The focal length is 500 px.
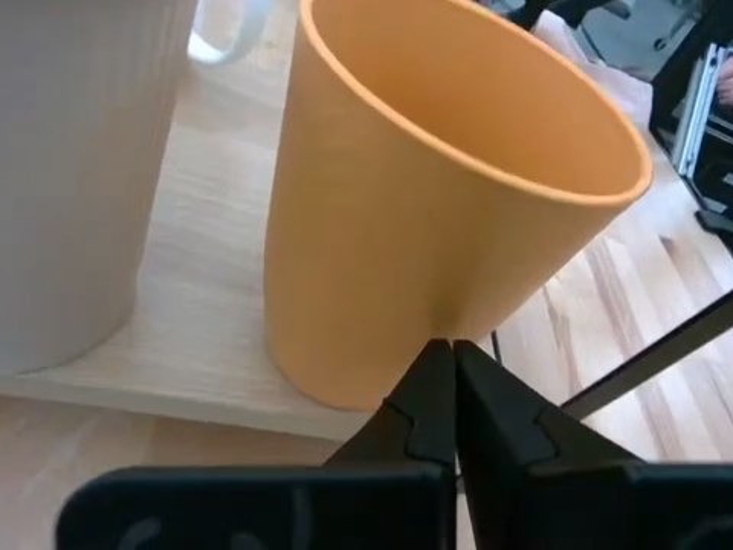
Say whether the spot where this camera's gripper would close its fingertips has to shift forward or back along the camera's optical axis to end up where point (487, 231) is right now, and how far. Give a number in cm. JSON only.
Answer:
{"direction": "back", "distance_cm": 2.5}

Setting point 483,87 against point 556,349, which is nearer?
point 483,87

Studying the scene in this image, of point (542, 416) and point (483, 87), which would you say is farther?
point (483, 87)

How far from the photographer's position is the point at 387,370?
0.403 ft

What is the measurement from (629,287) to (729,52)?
0.384 metres

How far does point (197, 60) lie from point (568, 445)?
0.836 feet

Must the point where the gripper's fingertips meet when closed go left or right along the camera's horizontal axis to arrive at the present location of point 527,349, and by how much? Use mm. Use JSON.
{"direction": "right", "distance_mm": 67}

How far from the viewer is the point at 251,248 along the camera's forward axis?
0.179m

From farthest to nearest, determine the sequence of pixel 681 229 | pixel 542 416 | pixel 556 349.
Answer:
pixel 681 229, pixel 556 349, pixel 542 416

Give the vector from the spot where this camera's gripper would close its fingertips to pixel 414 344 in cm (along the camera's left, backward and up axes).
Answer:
(0.8, -0.4, 0.4)

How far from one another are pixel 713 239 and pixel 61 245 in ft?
1.660

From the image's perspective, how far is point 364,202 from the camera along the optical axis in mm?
88

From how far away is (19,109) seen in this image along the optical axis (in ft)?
0.264

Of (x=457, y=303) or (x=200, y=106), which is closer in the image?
(x=457, y=303)

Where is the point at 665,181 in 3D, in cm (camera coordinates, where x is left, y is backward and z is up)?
(-30.9, -48.6, 9.7)

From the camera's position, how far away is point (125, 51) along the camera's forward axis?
0.282 feet

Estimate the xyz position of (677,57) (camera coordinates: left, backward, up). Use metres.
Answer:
(-0.361, -0.543, 0.253)

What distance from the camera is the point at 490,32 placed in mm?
120

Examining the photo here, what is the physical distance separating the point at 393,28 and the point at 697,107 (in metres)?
0.550

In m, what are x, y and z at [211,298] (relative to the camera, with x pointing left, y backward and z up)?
(0.049, -0.160, -0.008)

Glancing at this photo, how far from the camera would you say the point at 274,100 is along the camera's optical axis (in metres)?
0.251

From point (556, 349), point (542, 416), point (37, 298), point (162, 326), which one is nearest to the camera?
point (542, 416)

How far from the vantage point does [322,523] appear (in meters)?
0.036

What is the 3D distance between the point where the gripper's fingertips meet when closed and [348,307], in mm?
26

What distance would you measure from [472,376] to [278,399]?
0.077m

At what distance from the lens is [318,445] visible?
184mm

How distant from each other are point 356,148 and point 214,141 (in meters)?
0.149
